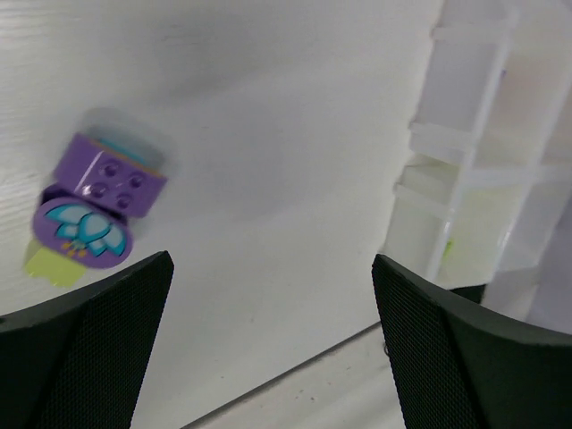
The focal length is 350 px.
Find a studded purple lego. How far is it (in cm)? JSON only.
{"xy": [92, 170], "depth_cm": 20.8}
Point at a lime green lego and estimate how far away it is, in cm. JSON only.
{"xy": [45, 263], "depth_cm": 22.3}
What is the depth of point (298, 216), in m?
0.347
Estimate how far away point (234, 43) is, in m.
0.253
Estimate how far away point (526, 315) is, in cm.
74.8
